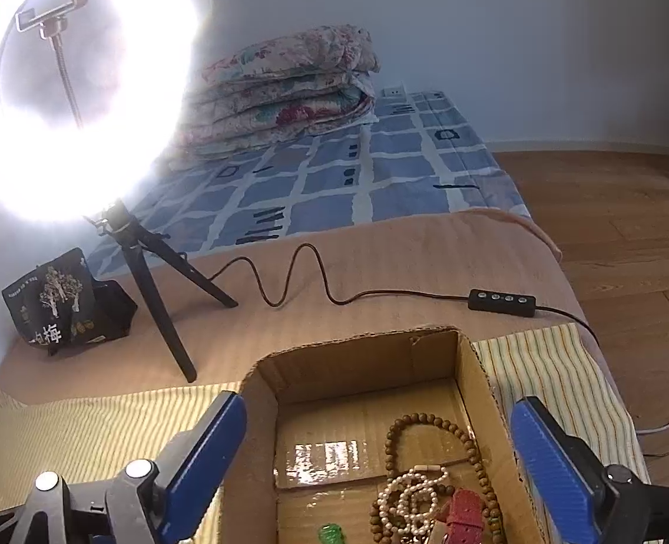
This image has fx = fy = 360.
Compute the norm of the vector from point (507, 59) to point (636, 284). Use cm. Straight line: 105.1 cm.
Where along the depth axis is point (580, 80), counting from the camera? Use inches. 45.4 in, roughly.
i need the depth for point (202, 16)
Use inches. It's roughly 47.4 in from the lens.
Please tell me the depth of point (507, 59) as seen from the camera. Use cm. Estimated at 119.3 cm.
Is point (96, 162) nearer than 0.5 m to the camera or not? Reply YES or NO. YES
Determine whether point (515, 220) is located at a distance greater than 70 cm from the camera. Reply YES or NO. NO
